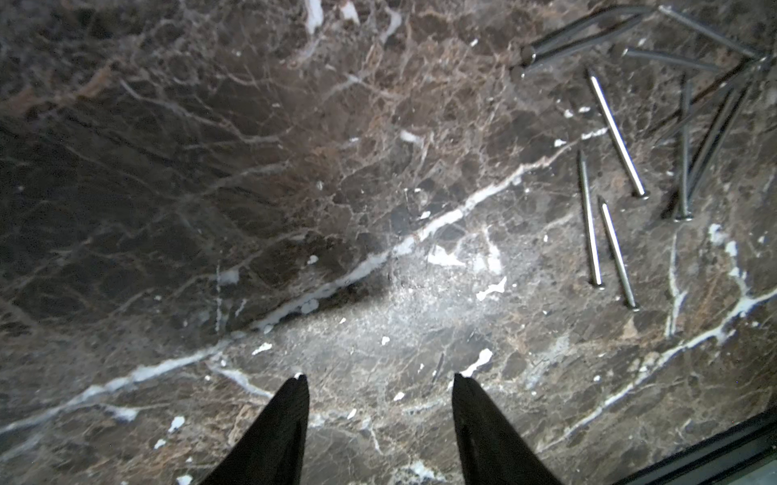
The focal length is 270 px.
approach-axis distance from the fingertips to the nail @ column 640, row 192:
3.2 in
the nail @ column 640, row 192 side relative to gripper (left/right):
right
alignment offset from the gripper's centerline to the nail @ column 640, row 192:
5.6 in right; 1.6 in up
